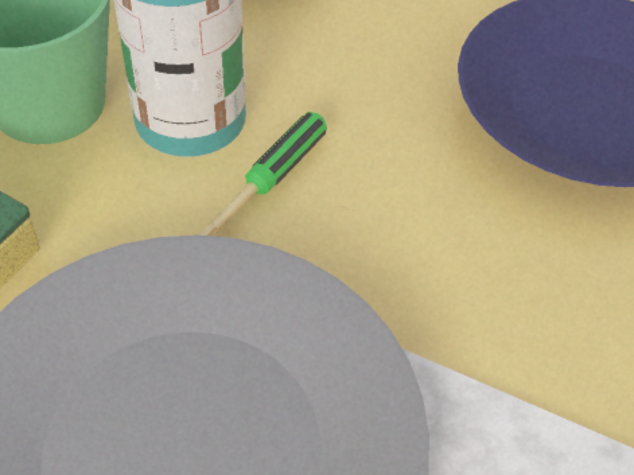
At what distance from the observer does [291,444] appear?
0.444 m

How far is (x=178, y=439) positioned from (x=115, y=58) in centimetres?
25.6

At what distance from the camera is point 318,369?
463 mm

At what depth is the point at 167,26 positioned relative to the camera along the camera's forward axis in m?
0.482

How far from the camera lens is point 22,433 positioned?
440 millimetres

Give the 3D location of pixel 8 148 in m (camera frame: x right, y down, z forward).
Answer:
(-0.168, -0.048, 0.555)

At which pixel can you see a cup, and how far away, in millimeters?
(22,14), 566 millimeters

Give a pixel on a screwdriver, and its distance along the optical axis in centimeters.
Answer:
[273, 164], 53.2 centimeters

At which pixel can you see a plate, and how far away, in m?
(599, 89), 0.589 m

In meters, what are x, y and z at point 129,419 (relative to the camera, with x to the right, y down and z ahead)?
(-0.082, 0.080, 0.450)

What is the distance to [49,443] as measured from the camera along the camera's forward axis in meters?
0.442

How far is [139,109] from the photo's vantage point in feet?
1.774

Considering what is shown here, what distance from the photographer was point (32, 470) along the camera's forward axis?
433mm

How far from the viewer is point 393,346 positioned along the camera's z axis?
457 mm

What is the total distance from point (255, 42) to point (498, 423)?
28.1 centimetres
